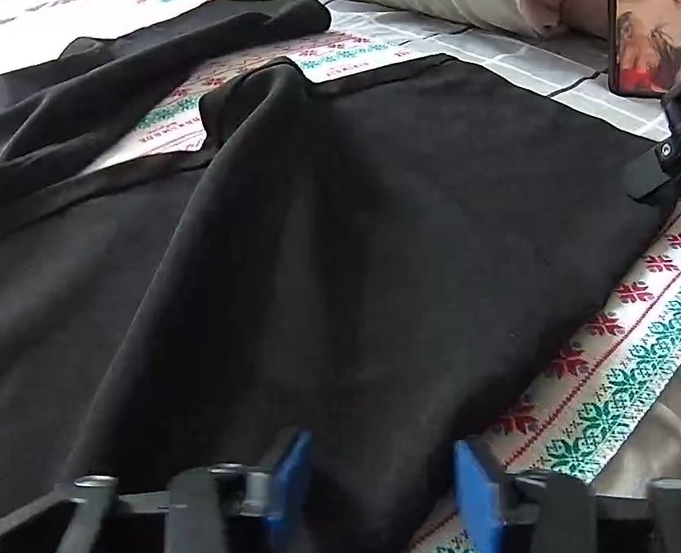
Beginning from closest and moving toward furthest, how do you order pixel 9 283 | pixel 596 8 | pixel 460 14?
pixel 9 283 → pixel 596 8 → pixel 460 14

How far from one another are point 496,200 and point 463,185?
0.018 m

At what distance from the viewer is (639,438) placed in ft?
0.521

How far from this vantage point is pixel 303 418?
0.539 ft

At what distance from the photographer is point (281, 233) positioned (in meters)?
0.218

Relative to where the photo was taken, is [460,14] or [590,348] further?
[460,14]

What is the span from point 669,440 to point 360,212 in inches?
5.55

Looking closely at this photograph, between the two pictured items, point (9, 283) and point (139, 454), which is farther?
point (9, 283)

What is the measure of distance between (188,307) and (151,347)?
19 mm

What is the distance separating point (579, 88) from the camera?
0.392 meters

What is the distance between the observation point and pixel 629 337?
18.9 centimetres

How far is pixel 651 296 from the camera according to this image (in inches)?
8.15

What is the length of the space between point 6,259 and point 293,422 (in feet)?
0.514

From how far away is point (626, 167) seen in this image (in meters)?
0.282

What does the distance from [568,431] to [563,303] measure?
0.048m

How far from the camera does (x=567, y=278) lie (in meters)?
0.205

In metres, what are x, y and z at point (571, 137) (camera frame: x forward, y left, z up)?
(0.309, -0.125, 0.078)

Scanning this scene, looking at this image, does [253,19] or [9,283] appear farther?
[253,19]

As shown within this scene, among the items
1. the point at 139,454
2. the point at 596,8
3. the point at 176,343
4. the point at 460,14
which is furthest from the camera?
the point at 460,14

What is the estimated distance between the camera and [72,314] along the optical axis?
0.656ft

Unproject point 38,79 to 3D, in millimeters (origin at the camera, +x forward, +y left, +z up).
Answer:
(367, 212, 138)

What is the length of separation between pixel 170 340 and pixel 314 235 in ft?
0.231

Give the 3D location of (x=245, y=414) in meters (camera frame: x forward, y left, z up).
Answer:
(0.164, 0.027, -0.038)
